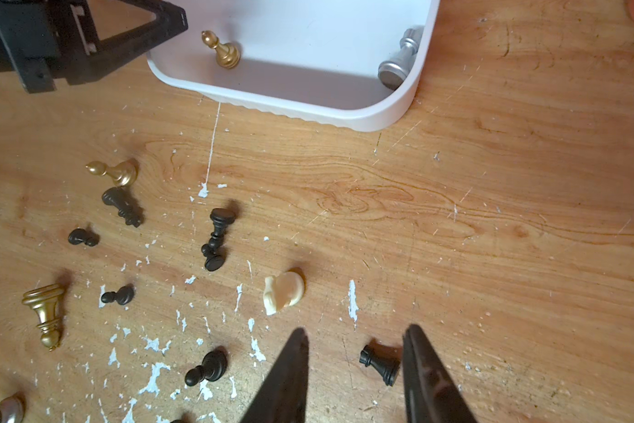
(1) Could you estimate how far the small gold pawn located at x=225, y=50 is from the camera, in centimeters? Number only.
Solution: 31.5
(2) Where do I need to move, side to side and up and down, to be pointing at the small gold pawn located at x=225, y=50, in centimeters? Number only. Count right and up as positive.
Solution: -13.8, 4.8
